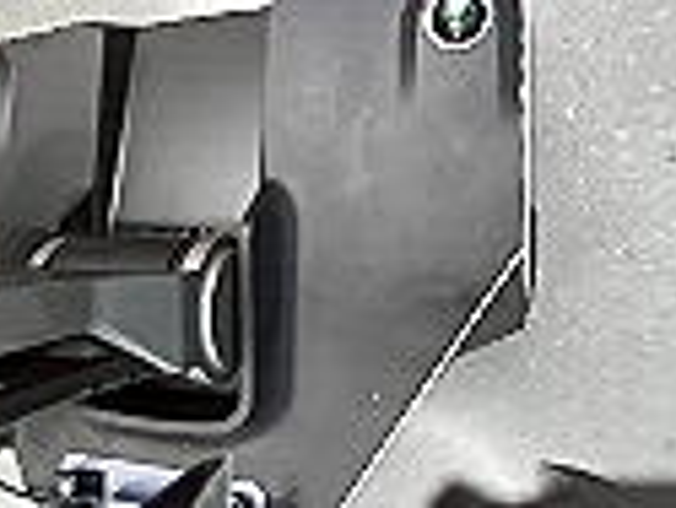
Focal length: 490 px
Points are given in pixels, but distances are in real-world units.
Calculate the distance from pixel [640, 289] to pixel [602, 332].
2.8 inches.
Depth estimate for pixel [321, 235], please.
16.8 inches.
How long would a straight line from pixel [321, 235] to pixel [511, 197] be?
6.2 inches.
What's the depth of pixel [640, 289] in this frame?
25.1 inches.
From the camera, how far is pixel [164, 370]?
13.4 inches.
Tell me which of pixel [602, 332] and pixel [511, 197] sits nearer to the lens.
Pixel [511, 197].
